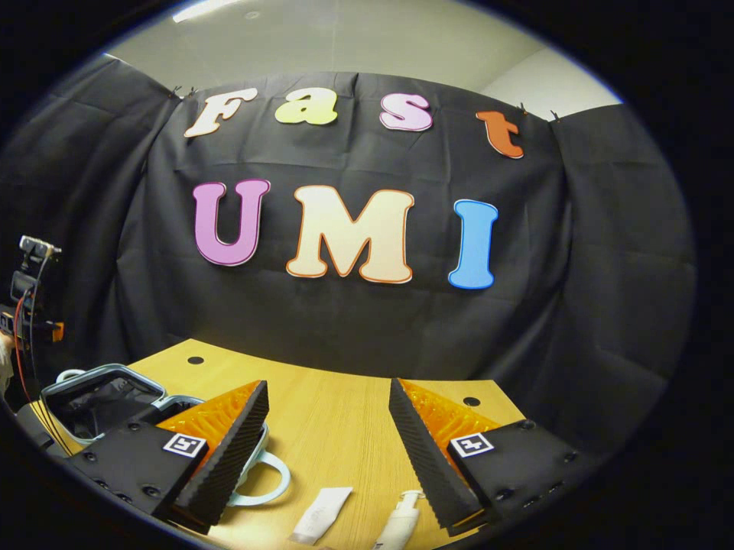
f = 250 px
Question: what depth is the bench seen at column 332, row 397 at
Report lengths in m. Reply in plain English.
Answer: The distance between the lens and the bench seen at column 332, row 397 is 0.580m.

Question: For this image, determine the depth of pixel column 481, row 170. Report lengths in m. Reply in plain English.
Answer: The camera sees pixel column 481, row 170 at a depth of 0.762m.

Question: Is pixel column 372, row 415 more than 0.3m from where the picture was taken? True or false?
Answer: true

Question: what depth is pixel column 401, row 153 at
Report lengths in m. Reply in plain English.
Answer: The depth at pixel column 401, row 153 is 0.767m.

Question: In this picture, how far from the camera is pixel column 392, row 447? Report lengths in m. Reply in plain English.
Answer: The image puts pixel column 392, row 447 at a depth of 0.390m.

